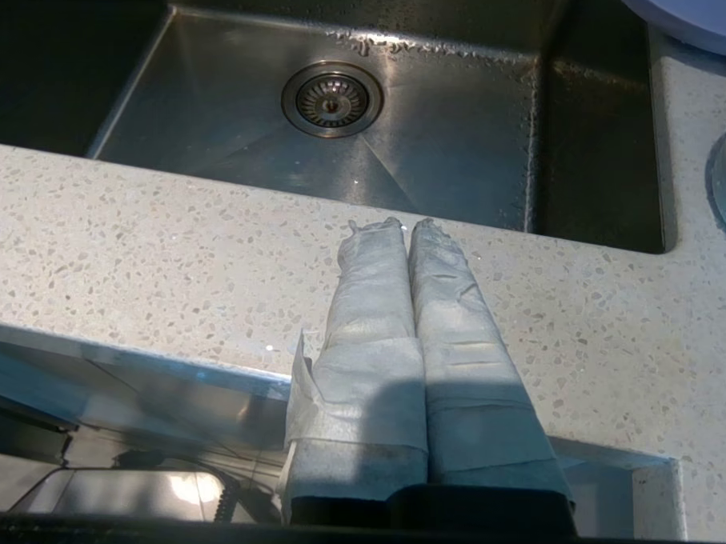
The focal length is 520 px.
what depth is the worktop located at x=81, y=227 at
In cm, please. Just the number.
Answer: 25.8
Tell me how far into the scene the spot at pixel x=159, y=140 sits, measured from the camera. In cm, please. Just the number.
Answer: 57.5
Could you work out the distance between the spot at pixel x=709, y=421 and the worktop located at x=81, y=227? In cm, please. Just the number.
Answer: 30.6
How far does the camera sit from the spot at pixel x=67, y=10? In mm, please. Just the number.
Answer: 496
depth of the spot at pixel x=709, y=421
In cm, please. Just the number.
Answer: 22.2
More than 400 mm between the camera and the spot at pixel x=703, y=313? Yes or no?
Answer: No
